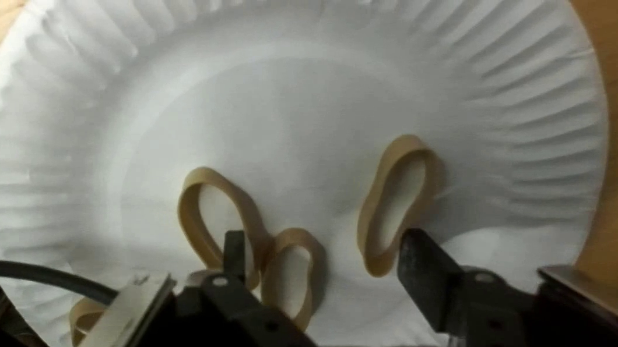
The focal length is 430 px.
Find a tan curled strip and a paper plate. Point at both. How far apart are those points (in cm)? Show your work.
Tan curled strip: pixel (393, 207), depth ≈ 16.8 cm
Paper plate: pixel (144, 89), depth ≈ 14.2 cm
Gap in the image plane ≈ 9.9 cm
Depth gap = 16.8 - 14.2 = 2.6 cm
Distance = √(gap in the image plane² + depth gap²) = √(9.9² + 2.6²) = 10.2 cm
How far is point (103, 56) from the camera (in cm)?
13.4
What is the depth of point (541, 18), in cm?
13.5
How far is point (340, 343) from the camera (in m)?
0.208
